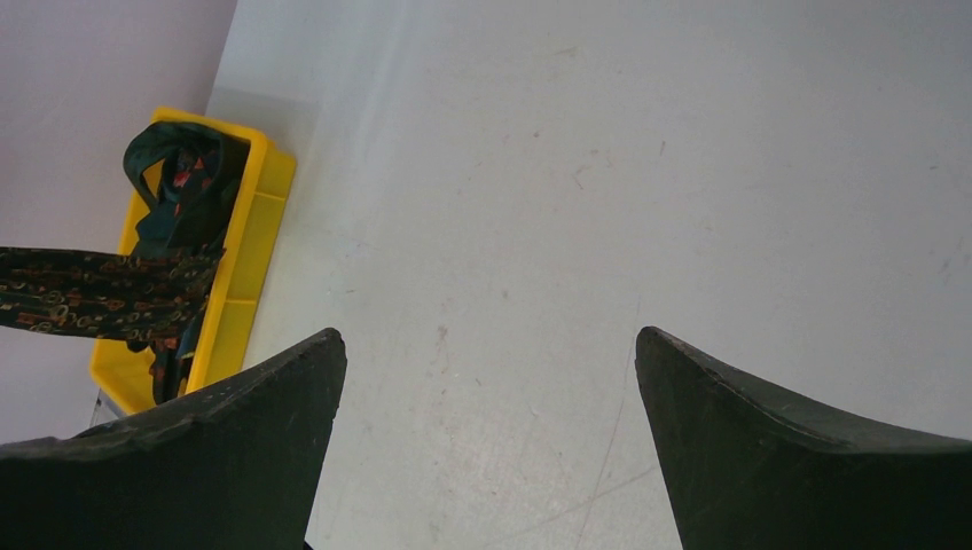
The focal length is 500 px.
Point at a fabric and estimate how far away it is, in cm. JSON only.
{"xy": [76, 292], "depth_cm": 44.9}
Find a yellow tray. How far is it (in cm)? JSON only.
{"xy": [119, 367], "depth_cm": 65.9}
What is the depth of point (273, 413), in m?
0.10
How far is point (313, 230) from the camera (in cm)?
54.3
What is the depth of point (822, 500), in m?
0.06
